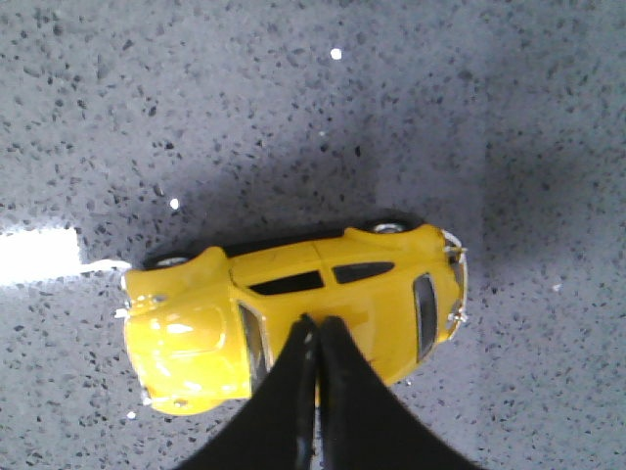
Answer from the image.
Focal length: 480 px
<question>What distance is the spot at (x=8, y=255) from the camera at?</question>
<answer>5.6 inches</answer>
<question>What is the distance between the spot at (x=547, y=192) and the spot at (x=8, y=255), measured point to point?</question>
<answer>6.9 inches</answer>
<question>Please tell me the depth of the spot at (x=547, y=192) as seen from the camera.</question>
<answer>6.8 inches</answer>
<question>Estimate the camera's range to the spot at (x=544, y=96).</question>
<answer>6.4 inches</answer>
